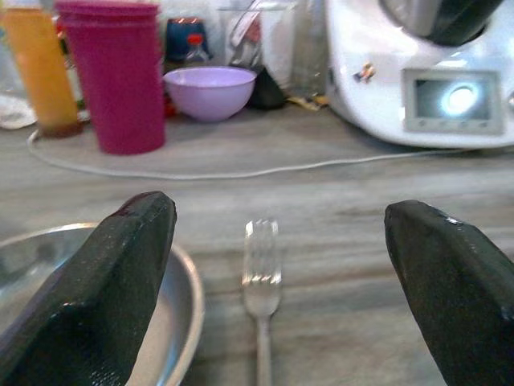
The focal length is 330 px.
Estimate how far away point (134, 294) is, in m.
0.071
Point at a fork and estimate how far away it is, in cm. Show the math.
Position in the image: (261, 274)
Edges: (244, 302), (279, 302)
Span in the image = 279 - 244 = 35 px
True span ≈ 2.2 cm
Depth = focal length × true span / span in the image = 330 × 2.2 / 35 = 20.7 cm
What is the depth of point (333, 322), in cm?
19.5
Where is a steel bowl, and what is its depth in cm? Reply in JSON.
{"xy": [173, 305], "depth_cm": 18.1}
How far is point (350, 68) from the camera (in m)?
0.419
